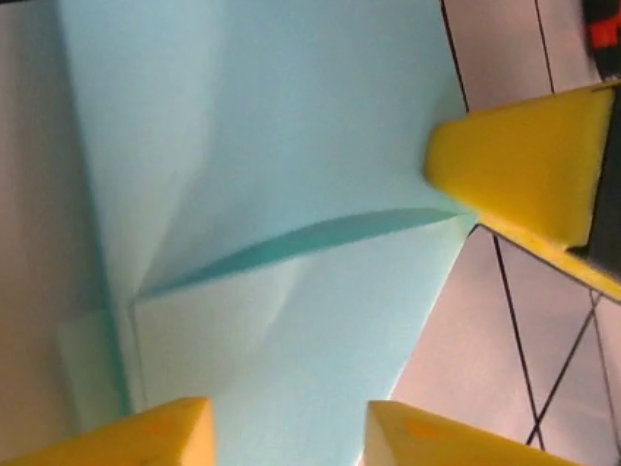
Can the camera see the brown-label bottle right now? No.
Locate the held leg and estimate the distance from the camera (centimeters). Can't see any held leg.
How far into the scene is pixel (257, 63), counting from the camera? 13 centimetres.
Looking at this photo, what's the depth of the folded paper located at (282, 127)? 14 centimetres.
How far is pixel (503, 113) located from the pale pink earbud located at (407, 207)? Not in view.
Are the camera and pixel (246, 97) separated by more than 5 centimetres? Yes.
